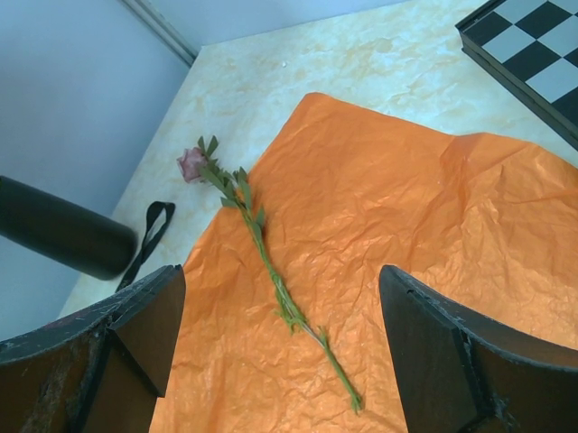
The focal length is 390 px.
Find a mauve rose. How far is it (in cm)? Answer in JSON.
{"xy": [191, 161], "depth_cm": 61.4}
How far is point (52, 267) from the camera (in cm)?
74.2
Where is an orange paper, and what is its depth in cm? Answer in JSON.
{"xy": [535, 239], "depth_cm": 31.7}
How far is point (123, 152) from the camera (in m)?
0.814
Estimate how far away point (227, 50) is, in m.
0.788
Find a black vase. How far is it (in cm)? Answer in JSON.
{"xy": [61, 230], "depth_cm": 56.4}
